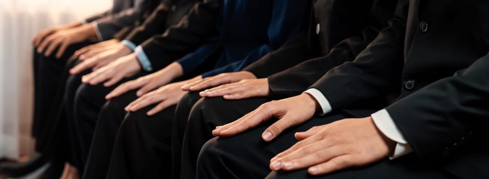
The distance between the lens and the white shirt cuff located at (392, 133) is 1.3 m.
